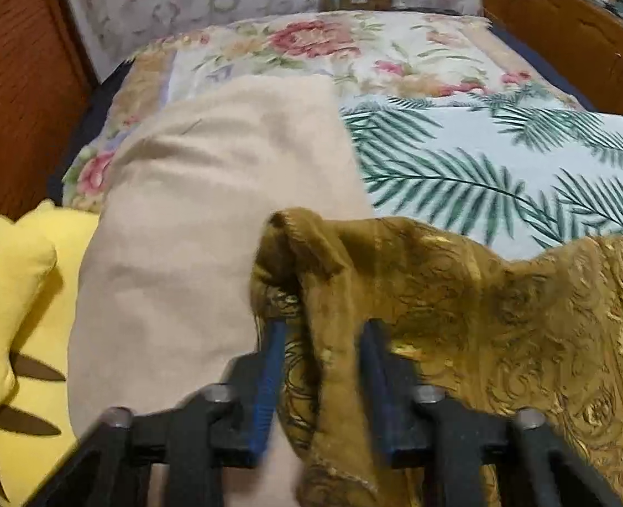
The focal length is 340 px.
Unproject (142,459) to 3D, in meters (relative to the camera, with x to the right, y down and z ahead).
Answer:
(-0.042, 0.050, 0.065)

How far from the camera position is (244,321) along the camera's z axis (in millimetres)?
123

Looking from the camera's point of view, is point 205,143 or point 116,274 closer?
point 116,274

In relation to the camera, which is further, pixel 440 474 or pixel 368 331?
pixel 368 331

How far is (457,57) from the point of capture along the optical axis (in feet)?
2.73

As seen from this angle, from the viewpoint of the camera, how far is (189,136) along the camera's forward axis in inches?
6.83

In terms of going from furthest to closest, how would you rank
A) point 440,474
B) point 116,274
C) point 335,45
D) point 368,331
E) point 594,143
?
point 335,45 > point 594,143 > point 116,274 > point 368,331 > point 440,474

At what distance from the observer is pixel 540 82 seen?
76.4cm

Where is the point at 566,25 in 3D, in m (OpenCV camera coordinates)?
(1.221, -1.090, 1.001)

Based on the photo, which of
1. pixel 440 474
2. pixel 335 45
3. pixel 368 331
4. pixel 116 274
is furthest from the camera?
pixel 335 45

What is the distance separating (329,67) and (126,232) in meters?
0.82

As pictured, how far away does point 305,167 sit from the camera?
0.16 meters

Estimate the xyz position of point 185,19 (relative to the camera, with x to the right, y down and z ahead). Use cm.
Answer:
(-71.5, -127.4, 146.0)

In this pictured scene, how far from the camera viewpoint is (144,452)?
6.5 centimetres

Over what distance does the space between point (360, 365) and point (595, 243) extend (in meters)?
0.14

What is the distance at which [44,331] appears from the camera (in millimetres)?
258

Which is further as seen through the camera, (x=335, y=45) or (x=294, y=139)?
(x=335, y=45)

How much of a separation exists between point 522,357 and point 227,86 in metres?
0.22

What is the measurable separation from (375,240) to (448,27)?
128.4 centimetres

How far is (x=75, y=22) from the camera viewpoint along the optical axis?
26.16 inches

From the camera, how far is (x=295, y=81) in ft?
0.64

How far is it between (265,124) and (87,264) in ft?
0.41

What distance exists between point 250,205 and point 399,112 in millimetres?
147
